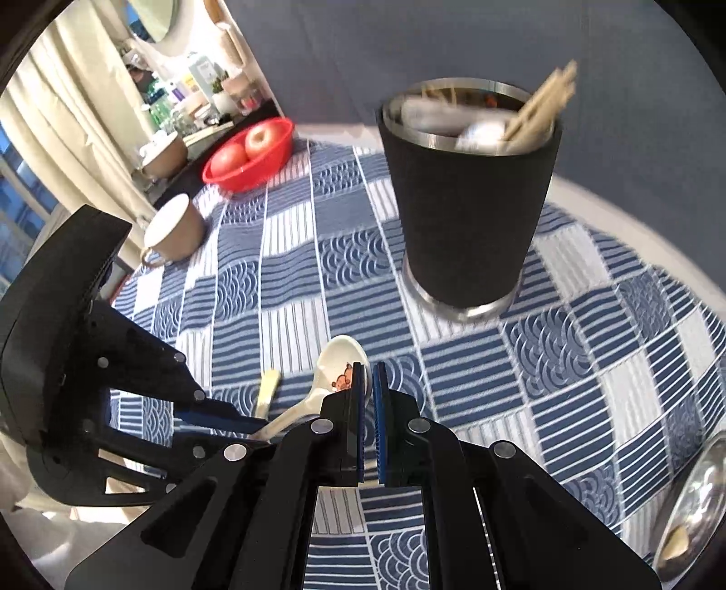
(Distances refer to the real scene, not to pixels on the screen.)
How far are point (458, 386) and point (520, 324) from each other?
7.6cm

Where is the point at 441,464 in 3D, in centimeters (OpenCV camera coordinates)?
(2.1, 4.2, 6.1)

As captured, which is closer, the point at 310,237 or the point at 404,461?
the point at 404,461

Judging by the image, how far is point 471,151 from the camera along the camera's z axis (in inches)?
3.87

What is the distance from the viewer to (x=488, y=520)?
52 millimetres

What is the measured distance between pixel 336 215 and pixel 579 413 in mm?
326

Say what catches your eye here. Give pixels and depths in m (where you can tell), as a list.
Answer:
- black utensil holder [467,218]: 0.133 m
- shiny metal vessel [694,499]
- brown mug [174,231]: 0.322 m

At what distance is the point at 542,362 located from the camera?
191 mm

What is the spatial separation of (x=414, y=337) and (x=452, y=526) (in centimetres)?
19.3

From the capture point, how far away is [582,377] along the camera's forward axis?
0.566ft

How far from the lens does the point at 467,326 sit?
0.223 m

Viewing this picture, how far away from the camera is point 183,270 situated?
1.194 ft

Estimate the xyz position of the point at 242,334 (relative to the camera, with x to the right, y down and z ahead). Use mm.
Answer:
(-127, 34, 278)

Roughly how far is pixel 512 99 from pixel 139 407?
50.9 cm

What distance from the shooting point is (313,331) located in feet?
0.845

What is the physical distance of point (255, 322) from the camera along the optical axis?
11.05 inches

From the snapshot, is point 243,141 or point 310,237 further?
point 243,141
